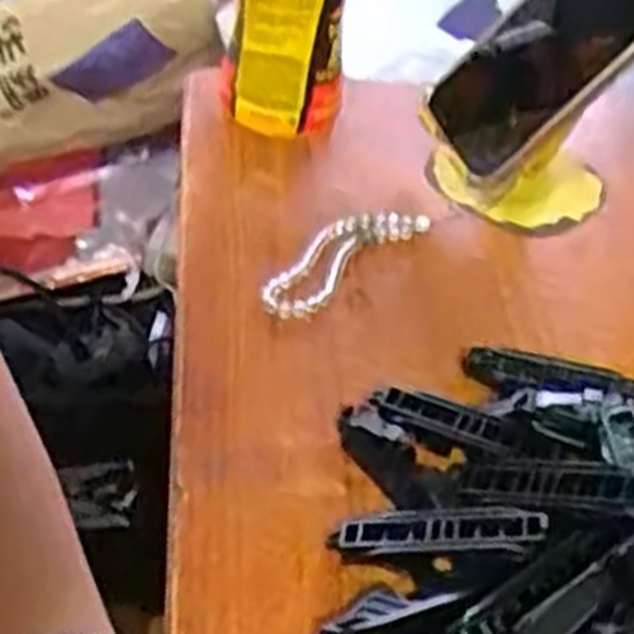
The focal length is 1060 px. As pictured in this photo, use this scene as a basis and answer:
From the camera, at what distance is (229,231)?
52.1 centimetres

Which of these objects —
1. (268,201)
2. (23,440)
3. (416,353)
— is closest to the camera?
(23,440)

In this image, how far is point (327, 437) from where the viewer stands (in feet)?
1.44

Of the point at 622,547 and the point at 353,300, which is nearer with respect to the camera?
the point at 622,547

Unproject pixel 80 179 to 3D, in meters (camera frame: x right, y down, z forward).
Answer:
(-0.230, -0.134, 1.027)

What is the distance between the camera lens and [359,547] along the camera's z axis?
1.278 feet

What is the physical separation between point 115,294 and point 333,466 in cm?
47.1

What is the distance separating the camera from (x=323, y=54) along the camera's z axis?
564 millimetres

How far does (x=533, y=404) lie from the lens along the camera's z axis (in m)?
0.43

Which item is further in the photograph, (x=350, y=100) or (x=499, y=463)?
(x=350, y=100)

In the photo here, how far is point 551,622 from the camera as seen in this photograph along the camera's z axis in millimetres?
355

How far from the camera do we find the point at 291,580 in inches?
15.21

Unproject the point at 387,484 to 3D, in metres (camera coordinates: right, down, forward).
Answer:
(0.028, 0.067, 0.425)

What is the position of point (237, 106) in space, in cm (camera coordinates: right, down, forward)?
(-4.5, -11.9, 59.3)

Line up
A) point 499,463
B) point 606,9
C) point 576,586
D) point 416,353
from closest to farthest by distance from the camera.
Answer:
1. point 576,586
2. point 499,463
3. point 416,353
4. point 606,9

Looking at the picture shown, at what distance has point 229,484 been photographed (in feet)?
1.38

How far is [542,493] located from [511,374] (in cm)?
7.6

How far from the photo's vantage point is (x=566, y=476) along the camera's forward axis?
0.40 metres

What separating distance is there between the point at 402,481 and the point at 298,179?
0.683ft

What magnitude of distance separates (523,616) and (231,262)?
0.22 meters

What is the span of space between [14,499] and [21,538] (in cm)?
1.2

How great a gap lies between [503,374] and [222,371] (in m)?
0.12

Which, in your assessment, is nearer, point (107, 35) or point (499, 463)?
point (499, 463)
